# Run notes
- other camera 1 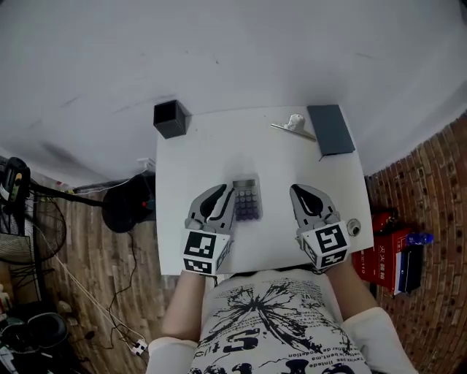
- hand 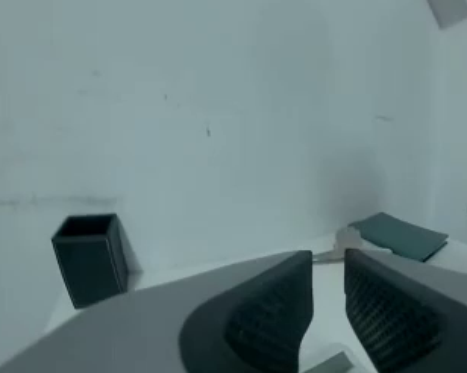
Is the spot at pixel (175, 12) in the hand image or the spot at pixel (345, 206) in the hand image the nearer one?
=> the spot at pixel (175, 12) in the hand image
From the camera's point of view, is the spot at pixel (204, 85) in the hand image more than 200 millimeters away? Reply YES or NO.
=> YES
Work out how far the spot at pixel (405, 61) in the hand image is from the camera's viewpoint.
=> 506 millimeters
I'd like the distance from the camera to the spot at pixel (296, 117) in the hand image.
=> 471 millimeters
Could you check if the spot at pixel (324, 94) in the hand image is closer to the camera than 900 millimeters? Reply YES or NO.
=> YES
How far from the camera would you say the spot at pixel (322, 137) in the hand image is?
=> 496 millimeters
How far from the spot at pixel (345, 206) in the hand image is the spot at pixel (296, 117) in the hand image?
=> 277 millimeters
